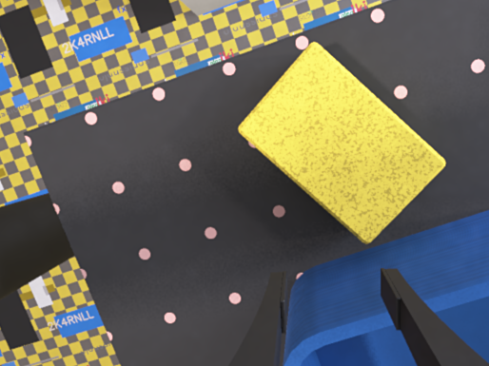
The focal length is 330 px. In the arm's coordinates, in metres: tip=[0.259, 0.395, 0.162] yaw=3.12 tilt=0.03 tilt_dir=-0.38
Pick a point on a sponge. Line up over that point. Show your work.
Sponge: at (341, 144)
Going straight down, the gripper lands at: (321, 202)
Offset right in the picture: about 0.011 m
Offset up in the picture: about 0.041 m
Picture right, in the arm's axes = (cos(yaw), sin(yaw)) = (cos(3.12), sin(3.12)) = (-1.000, 0.022)
Picture up, in the arm's axes = (-sin(yaw), cos(yaw)) = (-0.022, -1.000)
Move = offset right * picture right + offset up * picture up = 0.011 * (-1.000, 0.022) + 0.041 * (-0.022, -1.000) = (-0.012, -0.041) m
New position = tip + move = (0.259, 0.395) + (-0.012, -0.041) = (0.247, 0.354) m
Length of the move = sqrt((-0.012)^2 + (-0.041)^2) = 0.043 m
Lined up before the move (within 0.02 m)? 0.043 >= 0.02, so no
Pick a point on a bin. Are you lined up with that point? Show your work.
Bin: at (449, 275)
Going straight down, the gripper lands at: (321, 202)
Offset right in the picture: about 0.060 m
Offset up in the picture: about -0.023 m
Picture right, in the arm's axes = (cos(yaw), sin(yaw)) = (cos(3.12), sin(3.12)) = (-1.000, 0.022)
Picture up, in the arm's axes = (-sin(yaw), cos(yaw)) = (-0.022, -1.000)
Move = offset right * picture right + offset up * picture up = 0.060 * (-1.000, 0.022) + (-0.023) * (-0.022, -1.000) = (-0.059, 0.024) m
New position = tip + move = (0.259, 0.395) + (-0.059, 0.024) = (0.200, 0.419) m
Length of the move = sqrt((-0.059)^2 + 0.024^2) = 0.064 m
Lined up (within 0.02 m)? 0.064 >= 0.02, so no
